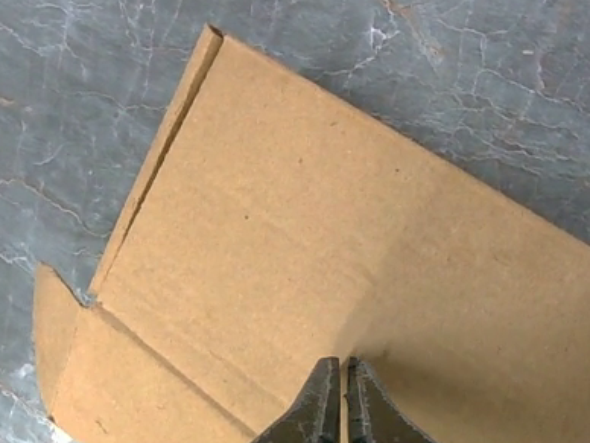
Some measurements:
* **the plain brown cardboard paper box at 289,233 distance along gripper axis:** 0.034 m.
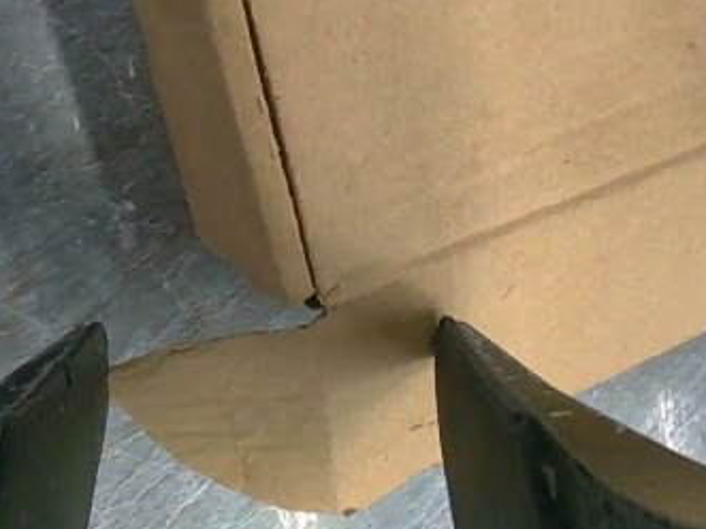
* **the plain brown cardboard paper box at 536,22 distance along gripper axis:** 0.036 m.
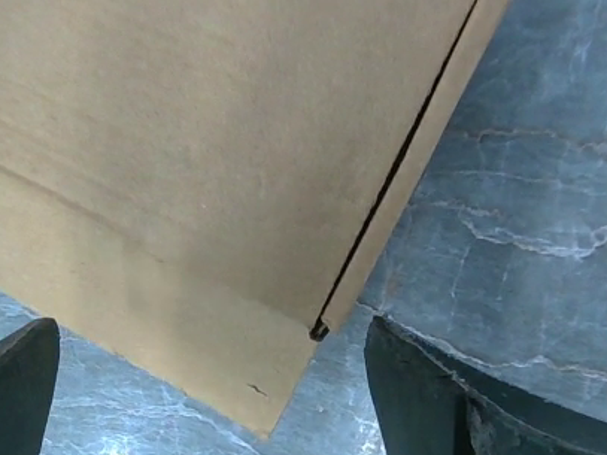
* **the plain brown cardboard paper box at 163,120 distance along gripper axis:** 0.043 m.
